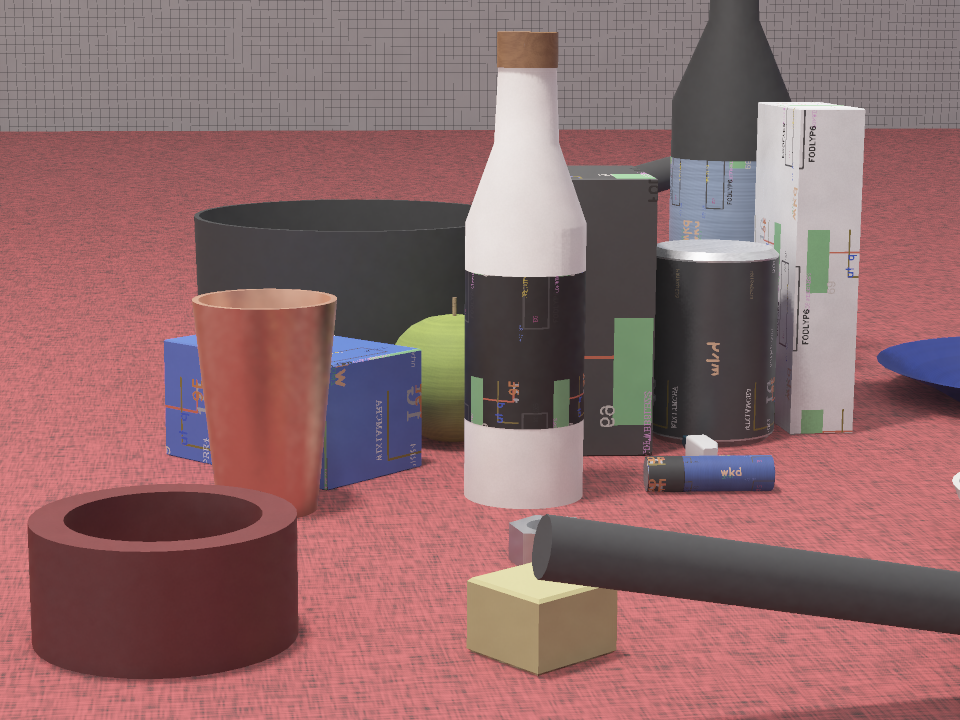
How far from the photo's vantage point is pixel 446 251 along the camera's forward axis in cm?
114.1

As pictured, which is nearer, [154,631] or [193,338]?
[154,631]

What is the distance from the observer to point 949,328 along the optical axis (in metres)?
1.509

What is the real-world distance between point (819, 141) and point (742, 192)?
0.120 m

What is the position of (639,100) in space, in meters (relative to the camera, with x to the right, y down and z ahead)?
(0.341, -0.555, 4.129)

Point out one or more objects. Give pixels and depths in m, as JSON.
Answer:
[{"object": "bottle", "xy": [525, 297], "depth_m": 0.930}, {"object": "battery", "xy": [709, 473], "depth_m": 0.976}]

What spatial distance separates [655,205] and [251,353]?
0.846 feet

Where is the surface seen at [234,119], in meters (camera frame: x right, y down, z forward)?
(-0.510, -0.500, 4.008)

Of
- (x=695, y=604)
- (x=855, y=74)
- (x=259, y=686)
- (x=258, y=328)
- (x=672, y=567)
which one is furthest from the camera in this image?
(x=855, y=74)

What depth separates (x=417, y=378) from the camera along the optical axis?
3.362 feet

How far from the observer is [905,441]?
3.626 ft

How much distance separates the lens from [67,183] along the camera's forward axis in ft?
9.012

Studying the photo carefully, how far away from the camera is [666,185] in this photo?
4.366 ft

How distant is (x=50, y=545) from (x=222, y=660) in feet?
0.250

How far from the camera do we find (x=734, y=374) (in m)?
1.077

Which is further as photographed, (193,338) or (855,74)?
(855,74)

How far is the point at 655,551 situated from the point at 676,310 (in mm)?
450

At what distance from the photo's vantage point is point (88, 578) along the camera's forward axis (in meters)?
0.701
